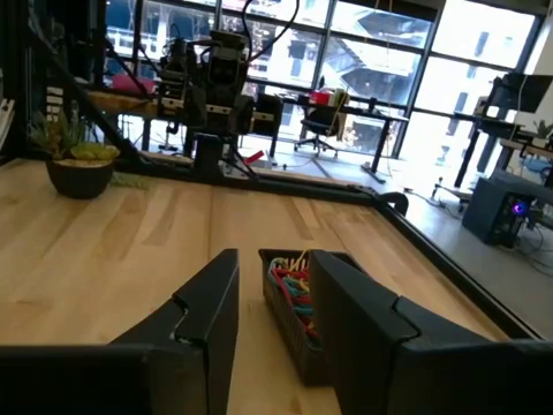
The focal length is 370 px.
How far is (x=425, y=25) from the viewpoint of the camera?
4.461 meters

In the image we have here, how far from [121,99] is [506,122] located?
11.460 feet

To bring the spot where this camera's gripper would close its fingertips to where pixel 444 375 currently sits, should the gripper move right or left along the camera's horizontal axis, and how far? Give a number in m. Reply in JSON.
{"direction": "right", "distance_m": 0.020}

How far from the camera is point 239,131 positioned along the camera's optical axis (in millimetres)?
577

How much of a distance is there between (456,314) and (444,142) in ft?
15.502

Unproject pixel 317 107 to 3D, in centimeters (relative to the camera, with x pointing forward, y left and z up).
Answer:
(429.3, -45.3, 112.5)

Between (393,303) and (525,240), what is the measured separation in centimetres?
401.6

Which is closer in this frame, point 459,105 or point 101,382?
point 101,382

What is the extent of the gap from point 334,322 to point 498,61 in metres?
5.560

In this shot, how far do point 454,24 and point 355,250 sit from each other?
192.24 inches

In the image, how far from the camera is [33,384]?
3.3 cm

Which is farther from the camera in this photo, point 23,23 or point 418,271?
point 23,23

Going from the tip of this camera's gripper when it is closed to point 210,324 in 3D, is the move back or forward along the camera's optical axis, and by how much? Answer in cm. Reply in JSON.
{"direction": "back", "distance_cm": 4.7}

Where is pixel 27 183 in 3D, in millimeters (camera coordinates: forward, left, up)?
(573, 401, 38)

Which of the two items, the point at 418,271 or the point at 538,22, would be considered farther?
the point at 538,22

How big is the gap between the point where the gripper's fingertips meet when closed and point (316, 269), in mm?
12

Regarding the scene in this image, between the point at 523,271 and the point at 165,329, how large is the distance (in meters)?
3.451

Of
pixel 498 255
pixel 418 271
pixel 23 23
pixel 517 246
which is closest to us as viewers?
pixel 418 271

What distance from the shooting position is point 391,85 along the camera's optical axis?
460.2 cm

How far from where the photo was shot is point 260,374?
1.035 ft

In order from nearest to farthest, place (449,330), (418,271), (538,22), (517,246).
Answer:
(449,330) → (418,271) → (517,246) → (538,22)

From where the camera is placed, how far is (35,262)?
1.268 ft

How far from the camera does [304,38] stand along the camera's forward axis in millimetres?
4353

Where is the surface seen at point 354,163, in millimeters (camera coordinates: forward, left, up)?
(4727, -946, 548)

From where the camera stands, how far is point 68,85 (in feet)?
2.213

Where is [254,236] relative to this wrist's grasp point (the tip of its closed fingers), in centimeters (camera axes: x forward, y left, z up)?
(45.3, 3.6, -2.6)

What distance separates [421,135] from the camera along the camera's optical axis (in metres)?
4.713
